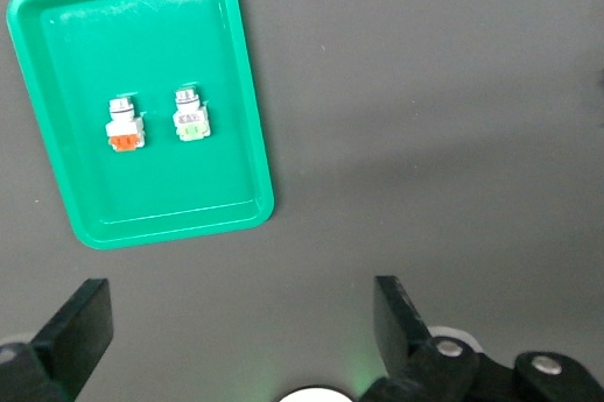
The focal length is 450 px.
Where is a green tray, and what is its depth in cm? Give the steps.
Position in the image: (148, 32)
Edge pixels: (40, 125), (252, 87)
Size in pixels = √((252 − 40)² + (125 − 87)²) = 215 px
Real size ≈ 26.3 cm
Depth = focal length × real size / size in pixels = 450 × 26.3 / 215 = 55.0 cm
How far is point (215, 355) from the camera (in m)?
0.67
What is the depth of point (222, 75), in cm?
55.5
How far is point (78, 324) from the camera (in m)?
0.13
